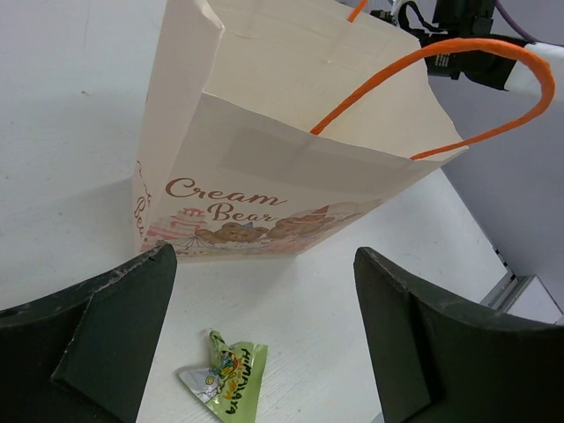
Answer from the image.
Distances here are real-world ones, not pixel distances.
Report the point-to-point distance between the point at (316, 386) and the point at (311, 330). Tell me briefly. -> They're about 64 millimetres apart.
Report the point-to-point distance between the paper bag at (291, 150) and the green packet at (231, 388). Tell me briefly. -> They're about 271 millimetres apart.
Report the point-to-point distance between the point at (70, 35) and the point at (75, 273). Tell me briefly. -> They're about 322 millimetres apart.
Report the point-to-point distance between the point at (21, 331) and the point at (40, 217). Tell me briefly. -> They're about 352 millimetres apart.
Report the depth value at the point at (316, 386). Tell me briefly. -> It's 415 millimetres away.
Guess how far the green packet at (231, 388) is from the lens. Tell me briefly. -> Looks like 355 millimetres.
Estimate the camera's range to the point at (311, 330). Tell me briefly. -> 440 millimetres or so.
Depth of the paper bag at (291, 150) from the viewer? Tell me briefly. -> Maybe 200 millimetres.
